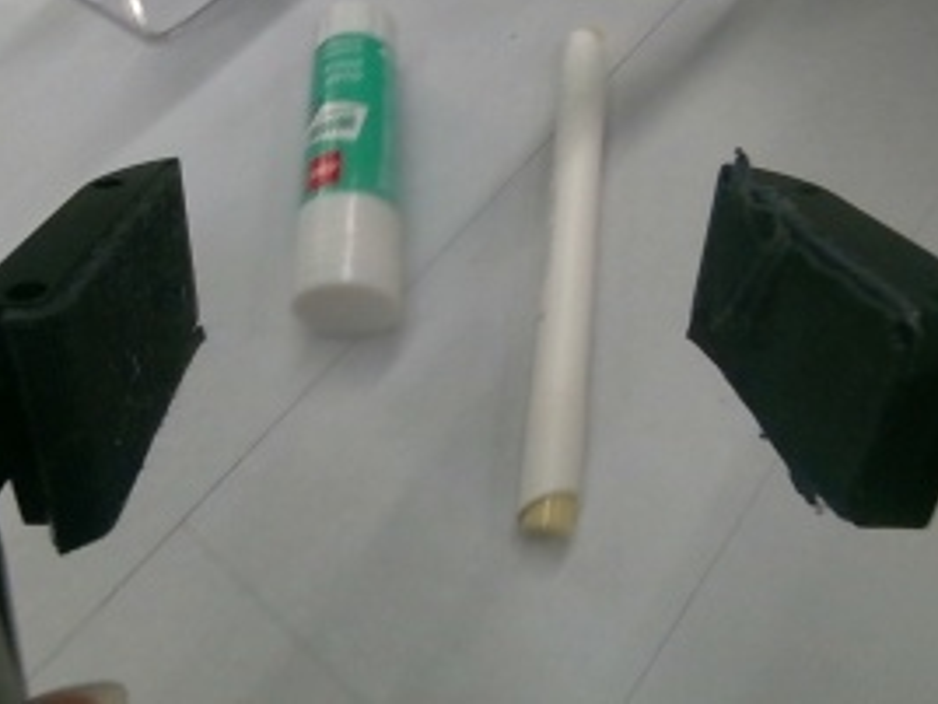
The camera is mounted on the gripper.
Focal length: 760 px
If the frame were rotated by two half-turns, where would the glue stick at x=348, y=302 sit relative to the white stick at x=561, y=341, left or right?

left

To put the white stick at x=561, y=341 on the opposite side of the glue stick at x=348, y=302 in the camera's view, should it be moved left or right?

left

